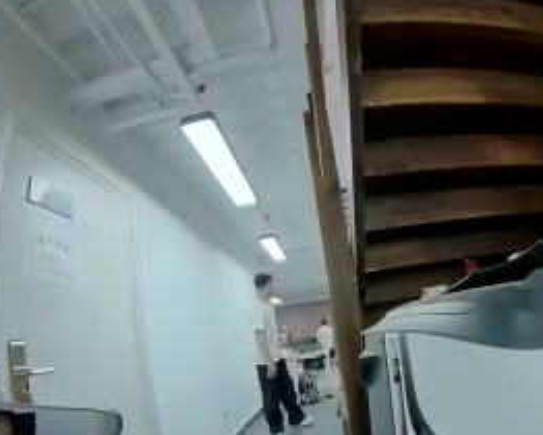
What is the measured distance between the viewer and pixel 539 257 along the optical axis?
1.530 feet

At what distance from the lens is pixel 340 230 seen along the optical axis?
1.654 m

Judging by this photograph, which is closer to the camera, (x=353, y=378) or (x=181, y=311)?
(x=353, y=378)

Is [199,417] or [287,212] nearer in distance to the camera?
[199,417]

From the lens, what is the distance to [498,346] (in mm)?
359

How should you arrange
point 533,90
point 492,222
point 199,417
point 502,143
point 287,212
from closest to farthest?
1. point 533,90
2. point 502,143
3. point 492,222
4. point 199,417
5. point 287,212

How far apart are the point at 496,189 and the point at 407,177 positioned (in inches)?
20.55

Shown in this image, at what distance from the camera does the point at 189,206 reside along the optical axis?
3.121 metres

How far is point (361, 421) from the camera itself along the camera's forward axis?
4.197ft

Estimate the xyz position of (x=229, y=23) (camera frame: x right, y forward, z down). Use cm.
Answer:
(-23.3, 156.6, -97.3)

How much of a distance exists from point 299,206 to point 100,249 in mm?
2428

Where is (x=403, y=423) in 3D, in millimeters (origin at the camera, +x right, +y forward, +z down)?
(278, 534, 439)

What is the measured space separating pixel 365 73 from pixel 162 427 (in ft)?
7.100

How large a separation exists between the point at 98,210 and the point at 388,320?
1702 mm

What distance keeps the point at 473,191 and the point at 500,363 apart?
3.954 ft

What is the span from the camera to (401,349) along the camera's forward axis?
22.69 inches

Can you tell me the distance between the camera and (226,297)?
3498mm

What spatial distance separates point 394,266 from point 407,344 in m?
1.006

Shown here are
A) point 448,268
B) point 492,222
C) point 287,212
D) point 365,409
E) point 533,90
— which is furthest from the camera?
point 287,212

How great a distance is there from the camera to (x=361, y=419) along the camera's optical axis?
128.3 cm

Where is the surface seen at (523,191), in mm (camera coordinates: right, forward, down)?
(1224, 1287, -203)

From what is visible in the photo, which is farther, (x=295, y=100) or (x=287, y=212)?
(x=287, y=212)

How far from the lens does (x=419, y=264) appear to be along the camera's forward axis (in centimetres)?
148.0
